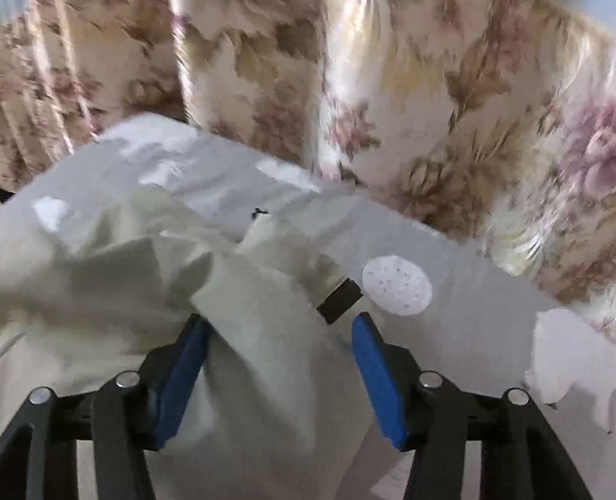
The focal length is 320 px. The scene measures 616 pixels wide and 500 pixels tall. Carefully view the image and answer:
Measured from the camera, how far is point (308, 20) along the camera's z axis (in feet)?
0.952

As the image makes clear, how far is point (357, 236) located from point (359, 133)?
0.305 feet

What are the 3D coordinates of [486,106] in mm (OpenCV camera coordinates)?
(196, -149, 274)

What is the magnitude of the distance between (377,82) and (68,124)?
65.4cm

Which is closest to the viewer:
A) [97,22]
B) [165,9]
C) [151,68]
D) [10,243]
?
[10,243]

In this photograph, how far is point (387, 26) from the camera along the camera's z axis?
0.187 metres

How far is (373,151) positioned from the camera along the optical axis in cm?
27.8

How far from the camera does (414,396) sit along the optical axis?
0.078 metres

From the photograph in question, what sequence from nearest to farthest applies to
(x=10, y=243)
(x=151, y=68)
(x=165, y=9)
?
(x=10, y=243), (x=165, y=9), (x=151, y=68)

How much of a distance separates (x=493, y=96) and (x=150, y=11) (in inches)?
18.37

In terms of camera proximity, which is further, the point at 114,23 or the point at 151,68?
the point at 151,68

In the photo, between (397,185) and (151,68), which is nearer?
(397,185)

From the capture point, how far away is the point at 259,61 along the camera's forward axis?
33.1 cm

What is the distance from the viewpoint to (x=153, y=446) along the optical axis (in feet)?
0.205

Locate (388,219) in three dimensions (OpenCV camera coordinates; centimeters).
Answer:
(7.6, -2.8, 29.0)

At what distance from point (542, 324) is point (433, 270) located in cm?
12.4

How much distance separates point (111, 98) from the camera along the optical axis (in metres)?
0.374

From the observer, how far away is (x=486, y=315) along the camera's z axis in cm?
23.1

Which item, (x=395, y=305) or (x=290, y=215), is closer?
(x=395, y=305)

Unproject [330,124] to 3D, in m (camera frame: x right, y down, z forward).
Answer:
(0.023, -0.120, 0.285)

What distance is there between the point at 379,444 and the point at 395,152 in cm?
24.2

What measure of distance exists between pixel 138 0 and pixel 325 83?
1.046 ft

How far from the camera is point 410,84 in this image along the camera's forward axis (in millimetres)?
225
